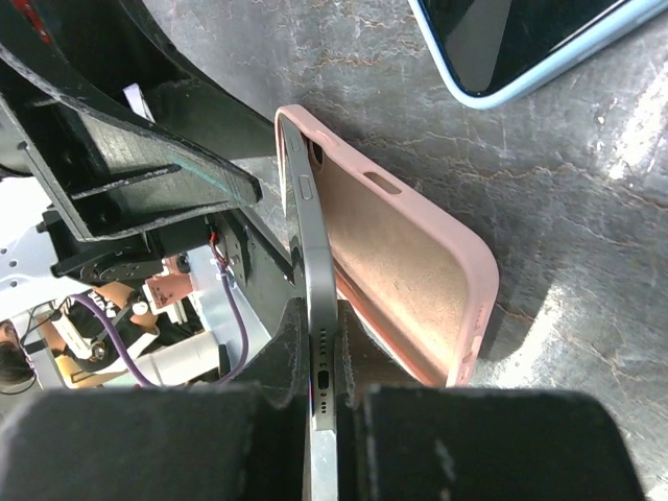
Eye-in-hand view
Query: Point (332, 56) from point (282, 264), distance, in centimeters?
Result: 18.7 cm
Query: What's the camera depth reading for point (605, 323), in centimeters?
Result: 10.9 cm
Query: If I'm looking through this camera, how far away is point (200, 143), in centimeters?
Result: 23.9 cm
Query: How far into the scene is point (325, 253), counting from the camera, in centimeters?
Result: 10.9 cm
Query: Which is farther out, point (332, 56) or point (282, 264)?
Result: point (282, 264)
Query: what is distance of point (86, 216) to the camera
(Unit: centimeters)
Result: 18.3 cm
